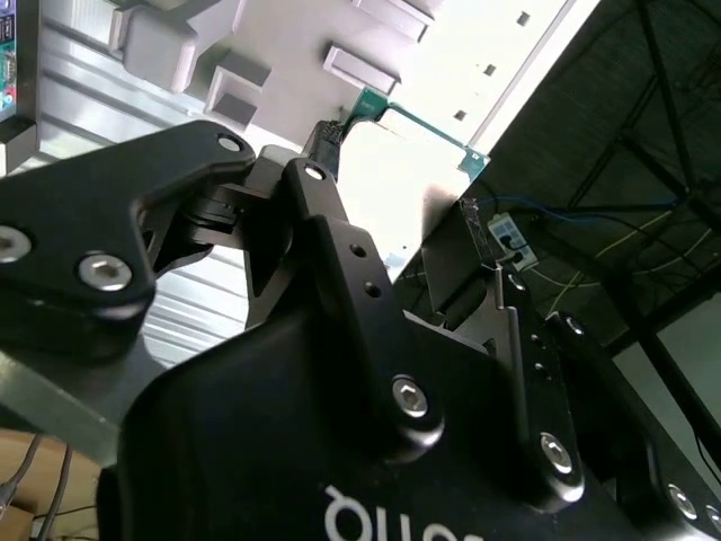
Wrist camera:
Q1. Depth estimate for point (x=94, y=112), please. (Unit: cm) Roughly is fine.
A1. 37

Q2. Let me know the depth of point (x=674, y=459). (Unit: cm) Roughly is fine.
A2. 10

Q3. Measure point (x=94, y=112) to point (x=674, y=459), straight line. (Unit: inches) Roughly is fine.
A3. 17

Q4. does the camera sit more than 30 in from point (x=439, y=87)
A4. Nope

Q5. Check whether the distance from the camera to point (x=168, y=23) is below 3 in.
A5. Nope

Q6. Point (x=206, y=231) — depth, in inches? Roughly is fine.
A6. 4

